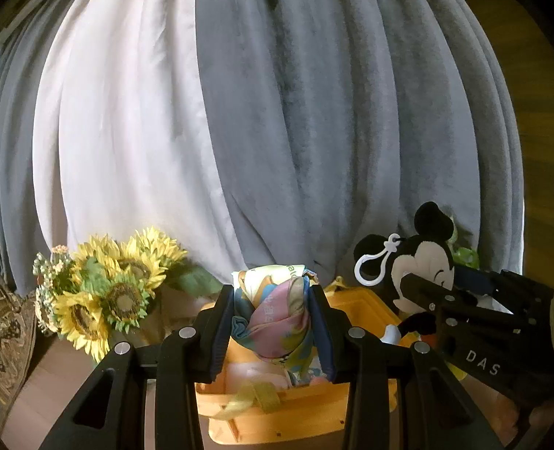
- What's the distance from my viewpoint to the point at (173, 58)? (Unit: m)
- Around 0.307 metres
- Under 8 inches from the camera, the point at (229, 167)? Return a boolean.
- False
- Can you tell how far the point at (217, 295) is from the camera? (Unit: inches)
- Around 15.2 inches
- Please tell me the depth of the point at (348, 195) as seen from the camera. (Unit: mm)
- Around 407 millimetres
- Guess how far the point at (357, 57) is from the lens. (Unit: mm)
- Around 300 millimetres
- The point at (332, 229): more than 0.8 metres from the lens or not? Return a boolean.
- False
